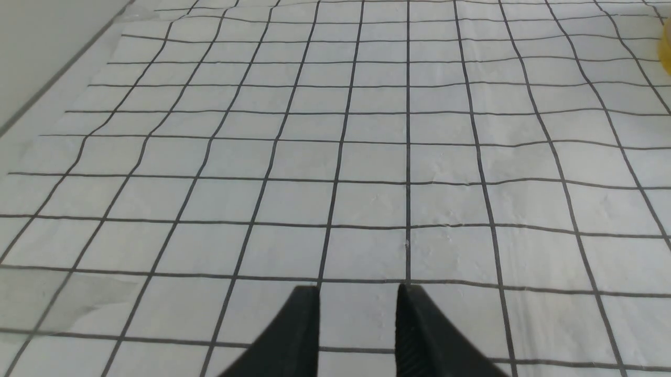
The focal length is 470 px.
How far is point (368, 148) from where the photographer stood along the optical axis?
0.337m

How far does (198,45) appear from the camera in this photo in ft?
1.529

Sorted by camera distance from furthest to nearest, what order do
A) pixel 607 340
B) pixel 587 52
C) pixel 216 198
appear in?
pixel 587 52, pixel 216 198, pixel 607 340

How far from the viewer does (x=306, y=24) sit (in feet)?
1.603

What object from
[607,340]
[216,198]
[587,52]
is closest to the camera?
[607,340]

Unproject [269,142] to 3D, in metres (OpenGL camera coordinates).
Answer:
(-0.051, 0.038, -0.348)

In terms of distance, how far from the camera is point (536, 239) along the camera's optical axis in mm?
269

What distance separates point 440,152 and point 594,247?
114 mm

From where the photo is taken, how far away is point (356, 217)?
0.289 m

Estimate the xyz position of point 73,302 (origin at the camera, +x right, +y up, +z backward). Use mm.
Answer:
(-142, -58, -255)

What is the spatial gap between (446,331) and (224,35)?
453 mm

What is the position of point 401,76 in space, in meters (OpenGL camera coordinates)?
(0.054, 0.101, -0.406)

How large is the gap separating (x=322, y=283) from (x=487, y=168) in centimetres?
13.9

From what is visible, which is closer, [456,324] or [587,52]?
[456,324]

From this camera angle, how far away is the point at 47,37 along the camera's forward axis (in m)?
0.485

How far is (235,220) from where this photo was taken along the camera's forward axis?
0.293 meters

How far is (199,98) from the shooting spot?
39.8 centimetres

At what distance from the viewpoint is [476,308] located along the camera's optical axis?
239 mm

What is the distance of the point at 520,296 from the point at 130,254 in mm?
218

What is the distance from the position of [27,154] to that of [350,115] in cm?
24.2

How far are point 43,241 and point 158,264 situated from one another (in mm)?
79

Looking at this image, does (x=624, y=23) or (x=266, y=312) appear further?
(x=624, y=23)

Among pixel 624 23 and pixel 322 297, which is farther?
pixel 624 23
